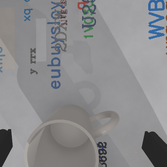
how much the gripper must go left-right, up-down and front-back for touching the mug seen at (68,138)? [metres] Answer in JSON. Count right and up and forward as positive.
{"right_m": -0.009, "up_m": -0.082, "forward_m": 0.108}
